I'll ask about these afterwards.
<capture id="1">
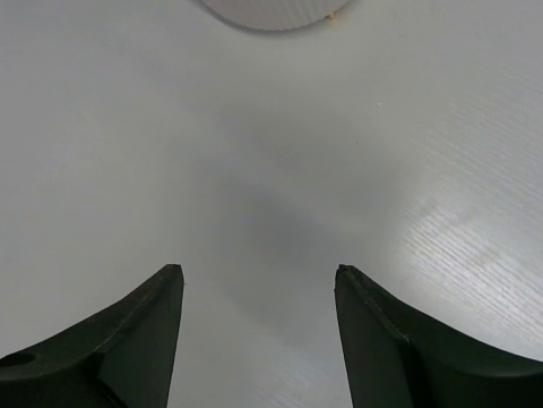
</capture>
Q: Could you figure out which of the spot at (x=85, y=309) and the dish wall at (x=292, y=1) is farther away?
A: The spot at (x=85, y=309).
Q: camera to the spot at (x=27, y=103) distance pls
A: 36.7 cm.
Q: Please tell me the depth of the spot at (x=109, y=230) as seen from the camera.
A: 34.8 cm.
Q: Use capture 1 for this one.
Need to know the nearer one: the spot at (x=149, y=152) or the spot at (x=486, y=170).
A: The spot at (x=486, y=170).
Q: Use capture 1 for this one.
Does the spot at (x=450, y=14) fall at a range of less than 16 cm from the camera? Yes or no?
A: No.
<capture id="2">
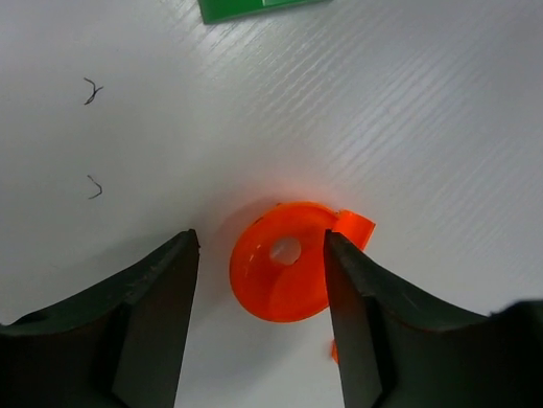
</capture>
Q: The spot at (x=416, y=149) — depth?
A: 16.6 cm.
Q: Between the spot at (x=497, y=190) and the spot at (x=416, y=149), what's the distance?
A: 5.1 cm.
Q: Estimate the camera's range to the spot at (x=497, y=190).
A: 18.5 cm.
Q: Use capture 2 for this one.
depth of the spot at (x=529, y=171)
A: 18.7 cm.
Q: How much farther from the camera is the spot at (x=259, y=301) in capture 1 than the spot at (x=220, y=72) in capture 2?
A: 18.3 cm.
